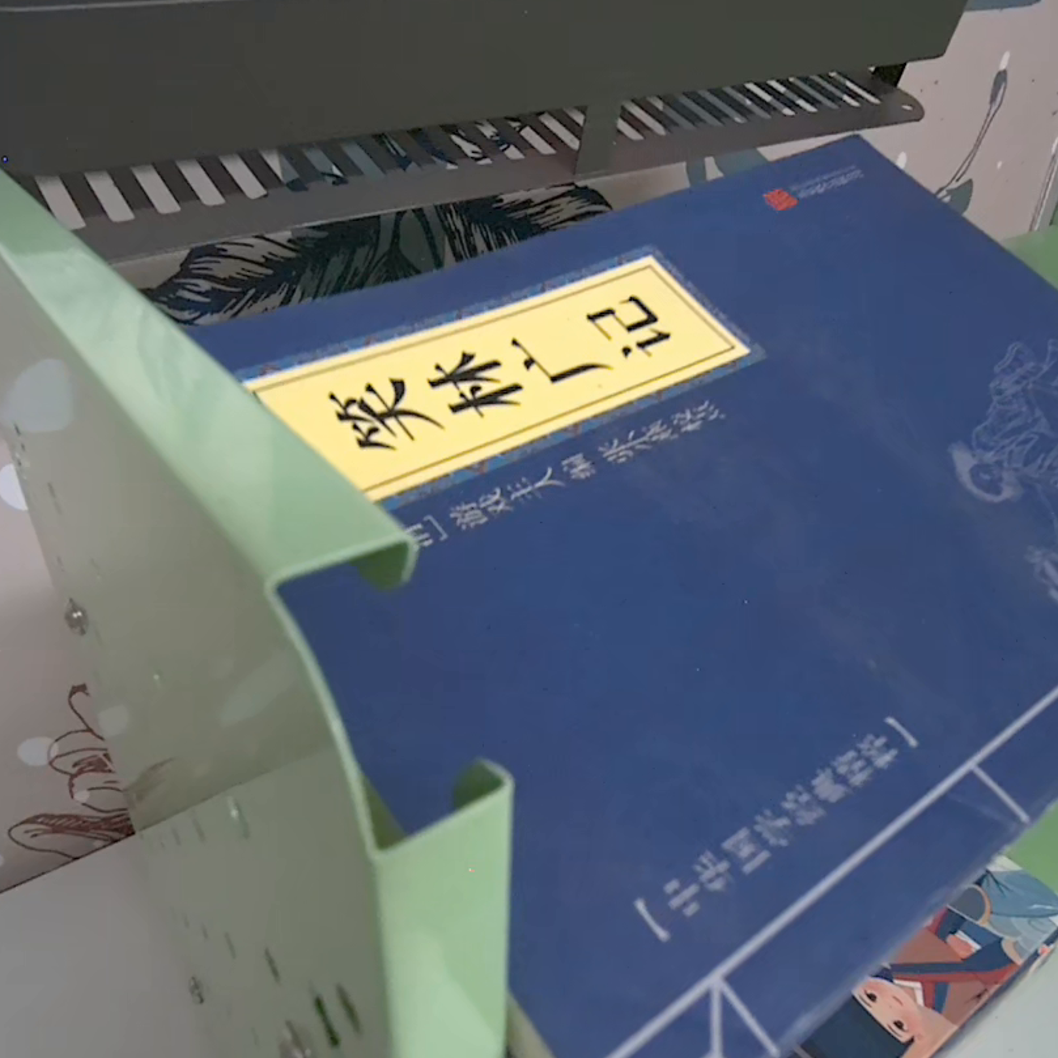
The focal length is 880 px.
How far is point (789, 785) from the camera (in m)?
0.117
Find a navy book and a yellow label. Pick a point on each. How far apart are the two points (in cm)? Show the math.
Navy book: pixel (838, 542), depth ≈ 14.4 cm
Yellow label: pixel (411, 406), depth ≈ 15.0 cm
Gap across the image ≈ 7.4 cm
Depth gap = 15.0 − 14.4 = 0.6 cm
Distance = √(gap across the image² + depth gap²) = √(7.4² + 0.6²) = 7.4 cm
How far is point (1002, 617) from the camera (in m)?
0.139
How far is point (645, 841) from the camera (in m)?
0.111
